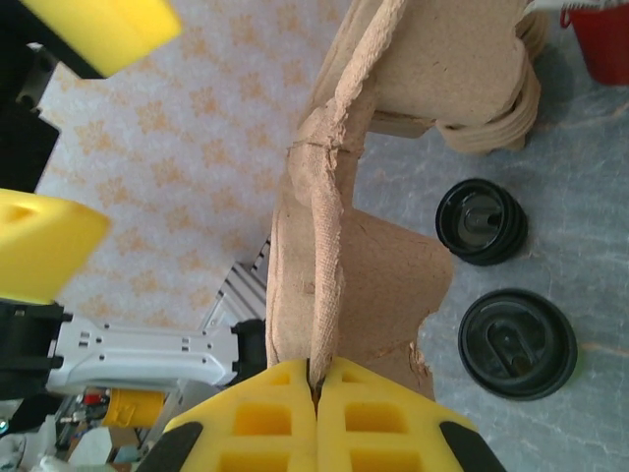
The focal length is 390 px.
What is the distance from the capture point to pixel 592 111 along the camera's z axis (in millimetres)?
434

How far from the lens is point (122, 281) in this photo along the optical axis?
0.711 metres

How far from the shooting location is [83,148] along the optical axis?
0.600 metres

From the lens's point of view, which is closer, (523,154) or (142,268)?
(523,154)

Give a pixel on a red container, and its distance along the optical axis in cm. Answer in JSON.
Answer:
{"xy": [600, 39], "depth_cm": 38.0}

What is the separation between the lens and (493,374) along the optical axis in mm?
303

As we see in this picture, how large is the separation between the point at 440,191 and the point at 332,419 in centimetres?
51.1

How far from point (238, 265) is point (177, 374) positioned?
0.380 meters

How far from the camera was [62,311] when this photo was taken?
0.394m

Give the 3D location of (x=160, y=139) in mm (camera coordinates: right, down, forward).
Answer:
(-272, -162, 660)

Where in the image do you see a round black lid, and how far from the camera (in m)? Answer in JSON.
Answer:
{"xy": [518, 342], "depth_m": 0.299}

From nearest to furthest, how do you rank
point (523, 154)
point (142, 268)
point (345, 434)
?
point (345, 434), point (523, 154), point (142, 268)

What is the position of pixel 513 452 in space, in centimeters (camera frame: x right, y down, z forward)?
(19.3, 21.7, 37.6)

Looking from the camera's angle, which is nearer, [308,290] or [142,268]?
[308,290]

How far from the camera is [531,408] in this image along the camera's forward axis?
37.8 cm

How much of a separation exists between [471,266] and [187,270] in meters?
0.548

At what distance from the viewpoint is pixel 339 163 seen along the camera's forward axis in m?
0.092

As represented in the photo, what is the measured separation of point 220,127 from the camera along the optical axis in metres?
0.711

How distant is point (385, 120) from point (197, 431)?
0.323ft
